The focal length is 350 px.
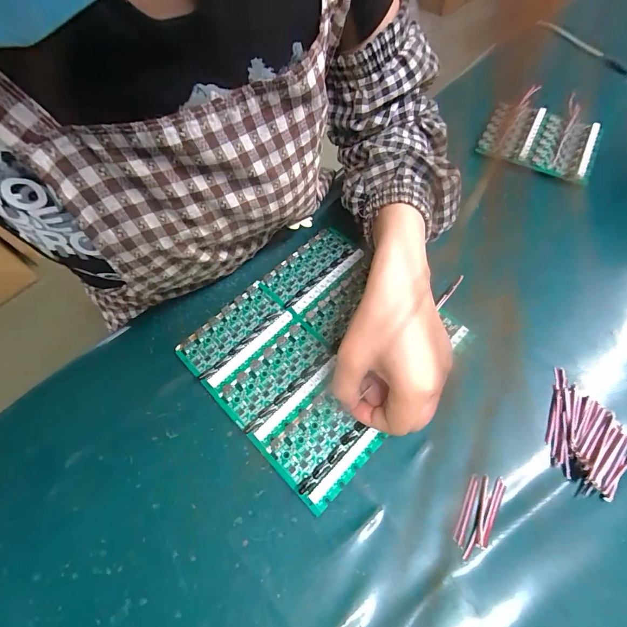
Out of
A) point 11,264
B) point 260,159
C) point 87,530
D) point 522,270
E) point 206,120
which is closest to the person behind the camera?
point 206,120

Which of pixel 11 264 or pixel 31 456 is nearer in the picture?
pixel 31 456

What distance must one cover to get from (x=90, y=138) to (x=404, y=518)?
0.313m

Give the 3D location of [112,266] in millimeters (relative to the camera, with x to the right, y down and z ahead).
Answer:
(-132, -31, 227)

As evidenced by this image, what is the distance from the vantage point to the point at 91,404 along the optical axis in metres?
0.308

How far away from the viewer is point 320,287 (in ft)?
1.127

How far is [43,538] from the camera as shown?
0.260 meters

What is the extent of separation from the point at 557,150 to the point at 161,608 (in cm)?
58.1

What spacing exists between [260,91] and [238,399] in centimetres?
22.9

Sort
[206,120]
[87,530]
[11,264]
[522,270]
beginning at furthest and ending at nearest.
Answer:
1. [11,264]
2. [522,270]
3. [87,530]
4. [206,120]

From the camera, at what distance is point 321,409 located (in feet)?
0.958

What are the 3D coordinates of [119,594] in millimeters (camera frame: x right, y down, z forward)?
(-137, 198, 244)

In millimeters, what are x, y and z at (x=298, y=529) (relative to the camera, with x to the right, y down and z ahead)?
(-11, 160, 257)

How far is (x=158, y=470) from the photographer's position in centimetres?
28.2

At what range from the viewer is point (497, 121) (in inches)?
16.83

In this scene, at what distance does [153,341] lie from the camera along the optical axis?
1.088 ft

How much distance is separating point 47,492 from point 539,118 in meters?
0.636

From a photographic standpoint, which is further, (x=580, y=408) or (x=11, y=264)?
(x=11, y=264)

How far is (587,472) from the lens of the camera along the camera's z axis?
0.252 m

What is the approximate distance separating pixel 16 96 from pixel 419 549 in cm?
35.4

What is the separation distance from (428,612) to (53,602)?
0.259m

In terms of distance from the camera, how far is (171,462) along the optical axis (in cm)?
28.4

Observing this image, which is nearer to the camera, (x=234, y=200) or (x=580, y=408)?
(x=234, y=200)
